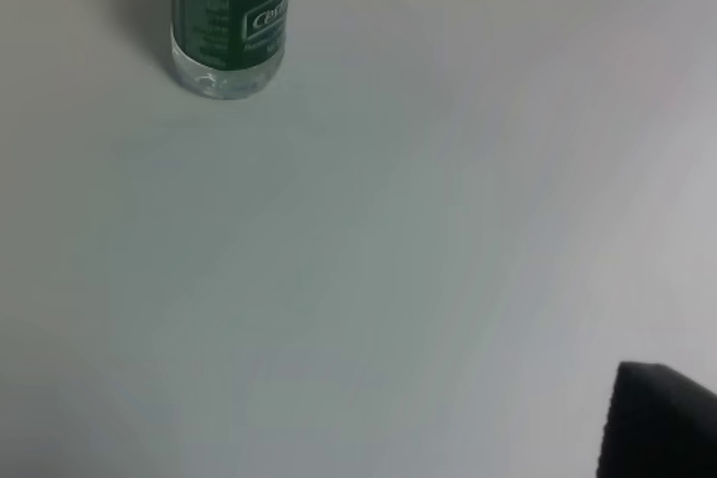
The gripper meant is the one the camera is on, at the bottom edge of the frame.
Input: from the fingertips, is the bottle under 220 millimetres away
Output: No.
